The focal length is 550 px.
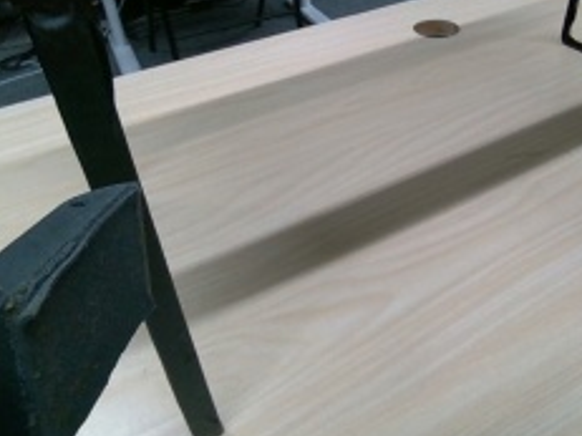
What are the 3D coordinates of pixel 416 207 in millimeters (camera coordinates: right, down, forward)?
(78, -6, 331)

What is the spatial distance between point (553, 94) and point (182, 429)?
37.6cm

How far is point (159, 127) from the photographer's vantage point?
42.1 centimetres

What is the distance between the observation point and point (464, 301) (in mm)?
273

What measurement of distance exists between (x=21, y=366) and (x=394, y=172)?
1.024 feet

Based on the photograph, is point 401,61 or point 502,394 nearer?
point 502,394

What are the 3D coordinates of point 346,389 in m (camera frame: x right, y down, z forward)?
(0.025, 0.075, 0.242)

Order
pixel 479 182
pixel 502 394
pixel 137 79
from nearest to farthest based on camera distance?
pixel 502 394, pixel 479 182, pixel 137 79

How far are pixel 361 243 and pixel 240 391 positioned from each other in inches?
4.28

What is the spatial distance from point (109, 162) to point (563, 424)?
0.663 feet

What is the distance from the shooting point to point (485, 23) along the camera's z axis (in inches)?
21.64

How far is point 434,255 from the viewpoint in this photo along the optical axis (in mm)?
299

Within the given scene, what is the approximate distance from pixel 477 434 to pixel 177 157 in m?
0.262

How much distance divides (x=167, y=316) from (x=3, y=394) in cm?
12.3

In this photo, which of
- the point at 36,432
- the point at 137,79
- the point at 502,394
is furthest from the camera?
the point at 137,79

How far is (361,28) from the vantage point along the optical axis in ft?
1.823

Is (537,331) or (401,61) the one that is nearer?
(537,331)

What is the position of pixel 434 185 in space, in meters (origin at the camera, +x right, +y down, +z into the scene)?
(0.093, -0.021, 0.346)

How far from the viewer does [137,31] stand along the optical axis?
211.0 centimetres

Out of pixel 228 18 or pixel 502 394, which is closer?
pixel 502 394

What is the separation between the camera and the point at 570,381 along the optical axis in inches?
9.29

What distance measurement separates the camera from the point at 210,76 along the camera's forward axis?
484 millimetres

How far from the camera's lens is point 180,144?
0.398m
